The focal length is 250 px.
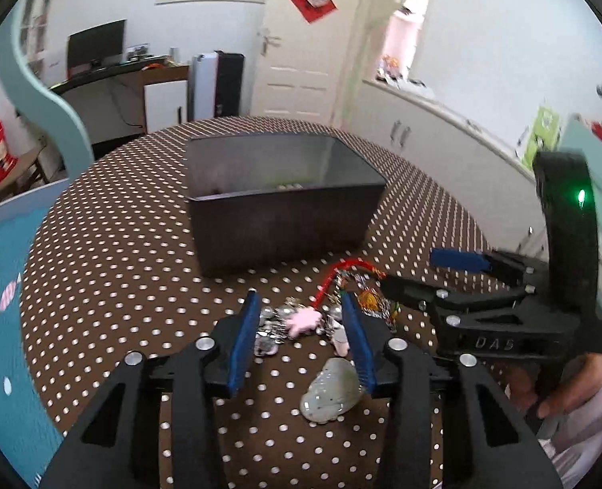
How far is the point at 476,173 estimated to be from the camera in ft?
2.379

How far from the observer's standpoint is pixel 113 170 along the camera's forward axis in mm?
244

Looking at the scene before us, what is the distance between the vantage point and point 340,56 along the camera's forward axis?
177.9cm

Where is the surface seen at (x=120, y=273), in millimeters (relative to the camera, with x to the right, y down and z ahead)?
(-141, 24, 153)

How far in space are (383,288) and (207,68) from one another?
169.6 centimetres

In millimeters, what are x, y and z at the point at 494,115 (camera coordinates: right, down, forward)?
(1053, -690, 879)

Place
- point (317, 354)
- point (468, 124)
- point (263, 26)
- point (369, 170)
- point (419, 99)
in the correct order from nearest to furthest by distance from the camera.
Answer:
point (317, 354) → point (369, 170) → point (468, 124) → point (419, 99) → point (263, 26)

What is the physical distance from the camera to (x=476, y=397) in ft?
0.152

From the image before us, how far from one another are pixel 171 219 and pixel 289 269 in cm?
12.1

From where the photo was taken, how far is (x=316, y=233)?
0.599 ft

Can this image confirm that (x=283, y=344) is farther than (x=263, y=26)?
No

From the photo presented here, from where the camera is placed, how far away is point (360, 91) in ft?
3.790

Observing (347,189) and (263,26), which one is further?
(263,26)

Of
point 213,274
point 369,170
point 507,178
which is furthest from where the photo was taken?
point 507,178

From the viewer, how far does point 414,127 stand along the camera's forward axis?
3.049ft

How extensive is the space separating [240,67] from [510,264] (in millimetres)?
1765

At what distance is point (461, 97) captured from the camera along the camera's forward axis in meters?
1.017

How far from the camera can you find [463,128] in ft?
2.350

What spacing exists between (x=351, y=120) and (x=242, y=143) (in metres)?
1.306

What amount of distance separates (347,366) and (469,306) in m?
0.078

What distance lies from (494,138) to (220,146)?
1.279 meters

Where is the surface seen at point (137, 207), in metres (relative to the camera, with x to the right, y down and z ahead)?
(-0.166, -0.037, 0.207)

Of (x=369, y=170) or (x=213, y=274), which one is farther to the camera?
(x=369, y=170)
